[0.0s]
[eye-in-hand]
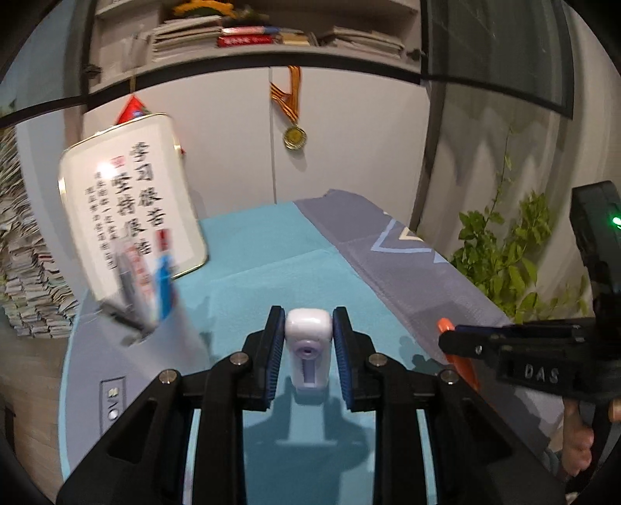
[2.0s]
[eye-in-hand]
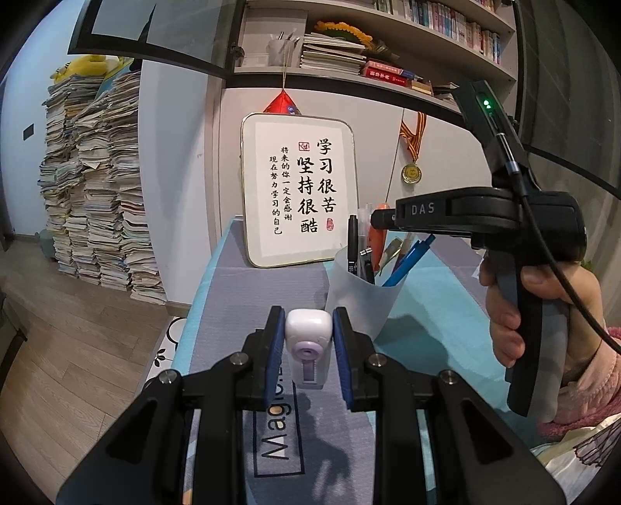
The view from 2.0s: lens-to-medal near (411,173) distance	0.64 m
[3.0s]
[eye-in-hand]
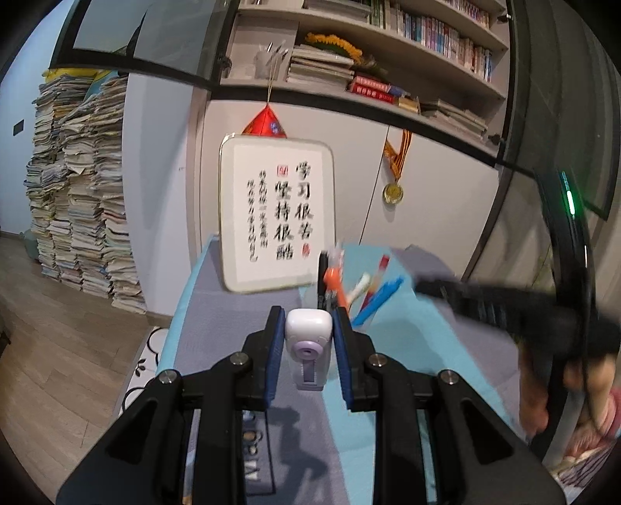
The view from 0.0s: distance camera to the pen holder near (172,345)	0.14 m
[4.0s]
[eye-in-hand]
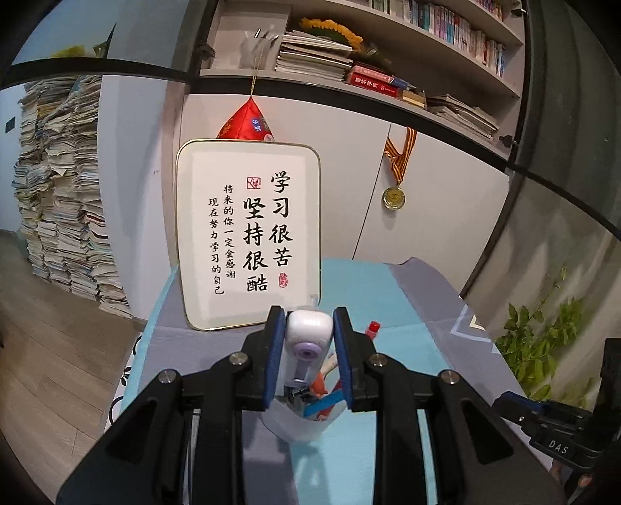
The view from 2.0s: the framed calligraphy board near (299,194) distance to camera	0.35 m
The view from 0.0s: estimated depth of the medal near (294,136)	0.55 m
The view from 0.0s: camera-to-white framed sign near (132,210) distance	0.25 m
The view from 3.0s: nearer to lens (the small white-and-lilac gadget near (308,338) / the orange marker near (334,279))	the small white-and-lilac gadget
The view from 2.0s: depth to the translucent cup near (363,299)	0.20 m
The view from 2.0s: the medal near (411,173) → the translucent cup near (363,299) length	0.58 m
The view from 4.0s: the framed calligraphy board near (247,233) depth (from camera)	0.28 m
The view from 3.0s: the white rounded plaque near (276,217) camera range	0.36 m
